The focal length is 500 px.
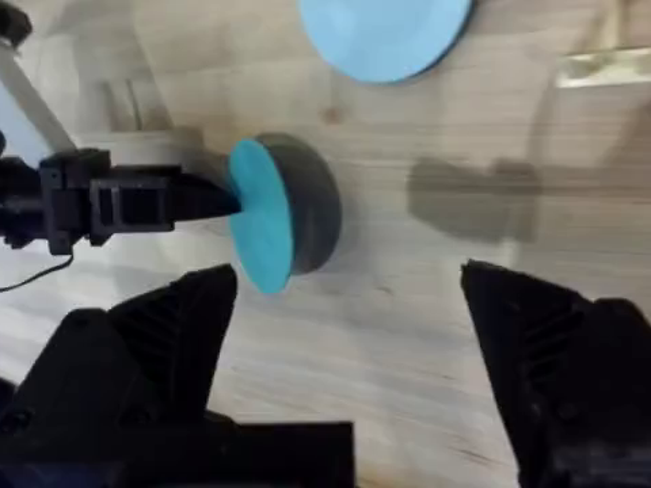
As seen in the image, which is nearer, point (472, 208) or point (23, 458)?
point (23, 458)

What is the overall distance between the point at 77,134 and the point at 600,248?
469 millimetres

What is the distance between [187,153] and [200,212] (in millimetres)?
81

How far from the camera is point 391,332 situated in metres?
0.372

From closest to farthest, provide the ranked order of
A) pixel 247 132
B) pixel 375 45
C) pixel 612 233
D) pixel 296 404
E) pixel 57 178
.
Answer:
pixel 612 233
pixel 375 45
pixel 57 178
pixel 247 132
pixel 296 404

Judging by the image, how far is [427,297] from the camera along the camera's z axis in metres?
0.346

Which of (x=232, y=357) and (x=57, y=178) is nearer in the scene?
(x=57, y=178)

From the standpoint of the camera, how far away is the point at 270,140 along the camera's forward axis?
0.376m

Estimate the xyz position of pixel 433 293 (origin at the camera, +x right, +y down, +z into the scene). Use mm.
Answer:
(75, 34, 343)

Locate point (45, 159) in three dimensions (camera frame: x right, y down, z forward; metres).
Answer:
(-0.186, -0.057, 0.337)

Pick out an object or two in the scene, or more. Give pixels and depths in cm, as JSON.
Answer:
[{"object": "plate", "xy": [261, 214], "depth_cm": 36.9}]

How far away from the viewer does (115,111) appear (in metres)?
0.458

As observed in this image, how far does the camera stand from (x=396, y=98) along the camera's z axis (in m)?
0.314

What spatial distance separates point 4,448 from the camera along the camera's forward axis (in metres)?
0.111

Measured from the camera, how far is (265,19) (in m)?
0.347

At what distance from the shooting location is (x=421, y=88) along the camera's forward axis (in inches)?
11.95

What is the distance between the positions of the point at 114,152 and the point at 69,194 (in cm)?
15.7

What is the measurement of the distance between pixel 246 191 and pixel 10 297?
47.5 cm
